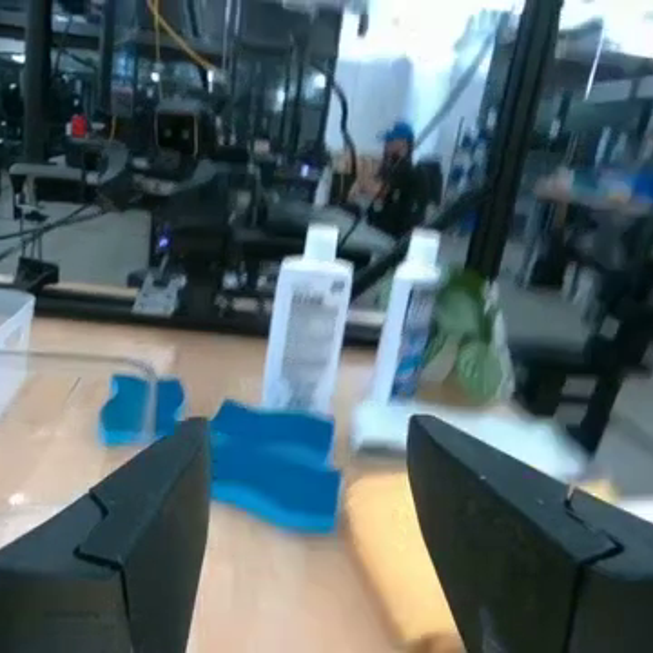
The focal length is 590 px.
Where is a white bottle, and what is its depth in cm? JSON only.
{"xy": [312, 289], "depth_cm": 48.9}
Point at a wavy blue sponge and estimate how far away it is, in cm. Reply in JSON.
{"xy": [124, 410], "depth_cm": 48.9}
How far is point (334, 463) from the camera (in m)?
0.477
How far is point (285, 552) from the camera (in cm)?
36.6
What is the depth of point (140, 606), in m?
0.064
